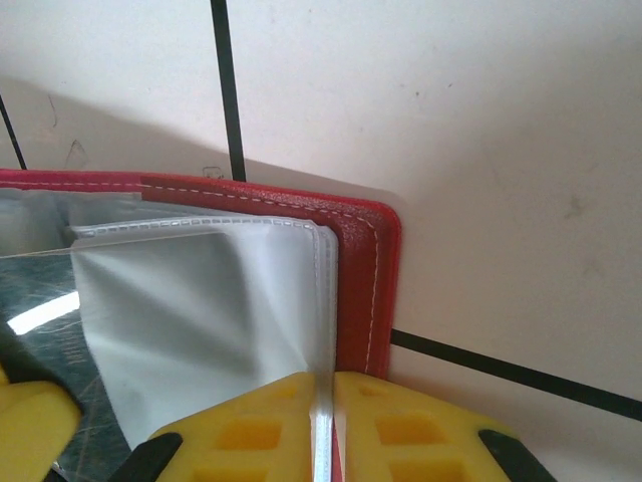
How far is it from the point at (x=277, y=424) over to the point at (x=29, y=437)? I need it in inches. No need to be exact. 2 inches
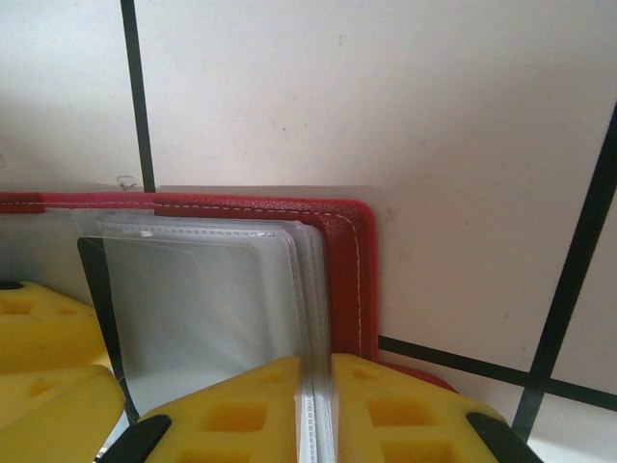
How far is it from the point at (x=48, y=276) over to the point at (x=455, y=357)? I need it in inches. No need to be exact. 5 inches
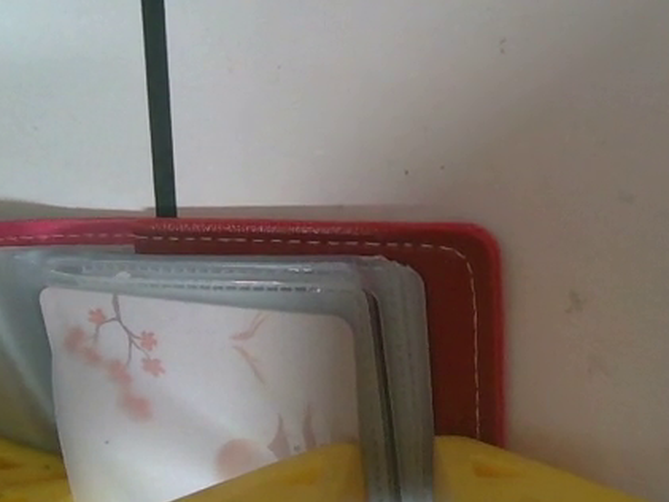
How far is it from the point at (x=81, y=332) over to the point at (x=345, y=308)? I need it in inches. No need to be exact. 2 inches
